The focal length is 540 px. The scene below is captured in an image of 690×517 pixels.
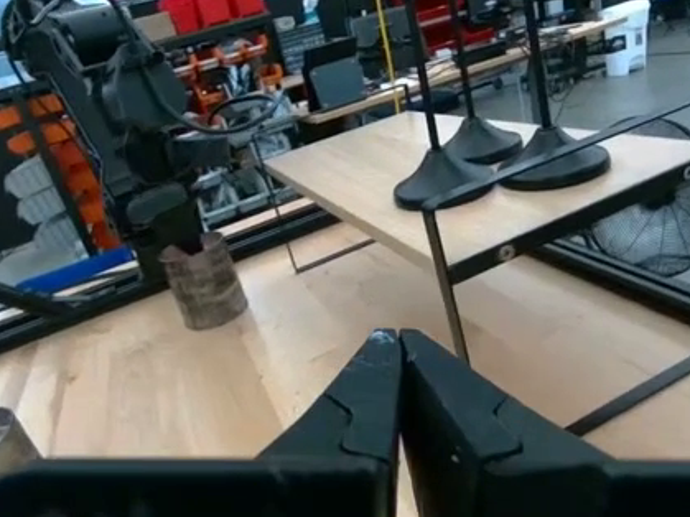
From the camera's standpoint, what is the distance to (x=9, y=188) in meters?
2.590

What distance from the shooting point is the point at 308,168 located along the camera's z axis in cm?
52.9

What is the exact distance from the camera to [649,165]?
12.33 inches

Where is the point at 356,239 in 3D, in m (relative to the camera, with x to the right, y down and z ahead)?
(0.016, -0.026, 0.731)

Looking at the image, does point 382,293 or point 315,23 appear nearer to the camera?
point 382,293

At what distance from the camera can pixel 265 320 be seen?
23.03 inches

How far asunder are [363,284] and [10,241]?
14.008ft

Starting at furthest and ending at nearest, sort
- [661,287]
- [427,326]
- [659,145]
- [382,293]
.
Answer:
[382,293] → [427,326] → [661,287] → [659,145]

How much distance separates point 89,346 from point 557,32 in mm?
2877

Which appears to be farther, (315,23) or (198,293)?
(315,23)

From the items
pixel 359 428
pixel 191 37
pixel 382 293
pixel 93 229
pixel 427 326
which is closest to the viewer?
pixel 359 428

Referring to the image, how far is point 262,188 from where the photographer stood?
248.7 cm

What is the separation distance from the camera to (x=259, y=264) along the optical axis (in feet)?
2.433

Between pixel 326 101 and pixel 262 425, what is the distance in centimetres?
209.5

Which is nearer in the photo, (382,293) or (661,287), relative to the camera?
(661,287)

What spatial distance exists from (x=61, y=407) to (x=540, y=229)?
49.0cm

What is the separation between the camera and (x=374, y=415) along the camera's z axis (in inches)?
2.65

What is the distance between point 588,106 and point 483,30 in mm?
1093

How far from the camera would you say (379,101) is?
237.6cm

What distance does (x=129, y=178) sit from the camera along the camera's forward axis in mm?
556

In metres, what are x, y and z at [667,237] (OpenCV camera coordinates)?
(1.100, -0.070, 1.794)

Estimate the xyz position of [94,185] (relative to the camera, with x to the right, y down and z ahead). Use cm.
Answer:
(-123.9, -36.3, 260.1)

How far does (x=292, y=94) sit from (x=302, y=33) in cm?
208.9
